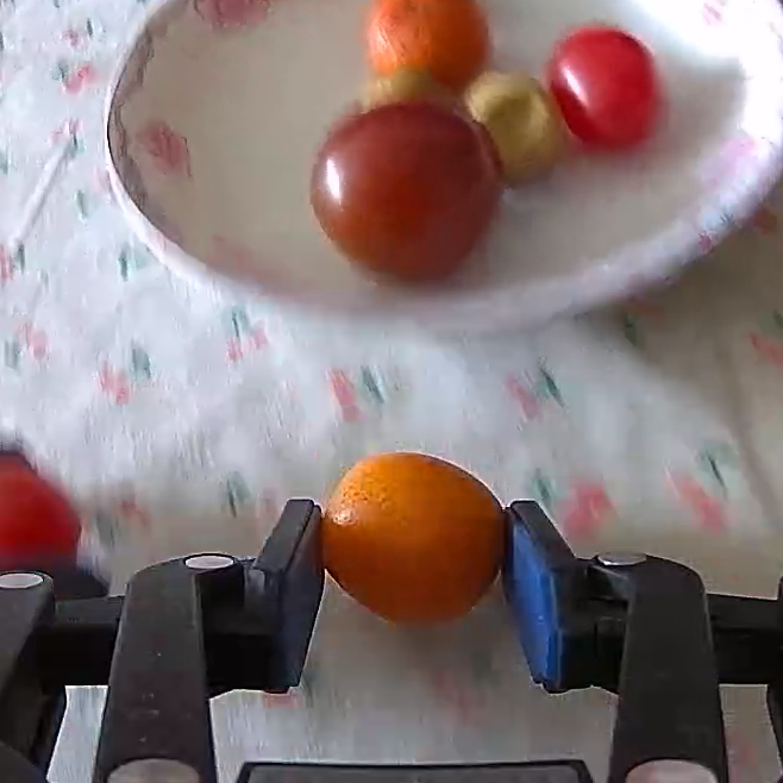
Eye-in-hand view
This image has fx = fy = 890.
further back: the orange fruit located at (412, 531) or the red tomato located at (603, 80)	the red tomato
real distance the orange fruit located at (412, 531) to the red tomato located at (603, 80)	12.6 cm
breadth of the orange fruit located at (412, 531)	2.8 cm
